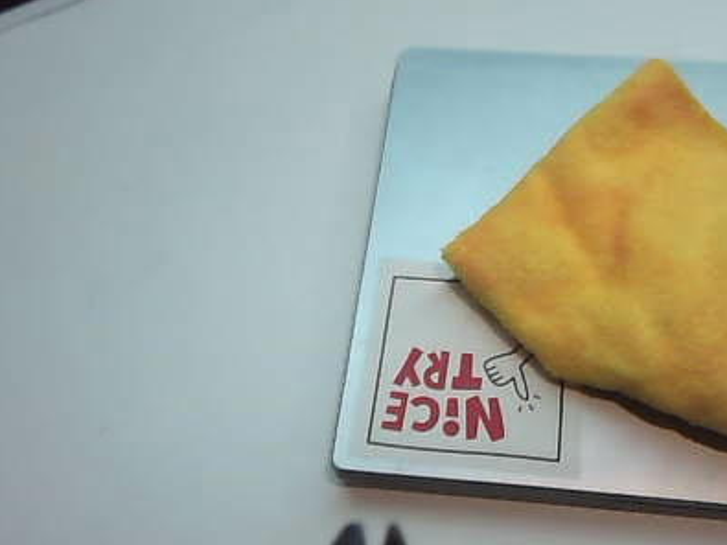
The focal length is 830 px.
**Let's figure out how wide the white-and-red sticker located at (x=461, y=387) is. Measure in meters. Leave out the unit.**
0.071

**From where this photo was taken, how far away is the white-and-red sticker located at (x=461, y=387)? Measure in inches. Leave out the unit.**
13.5

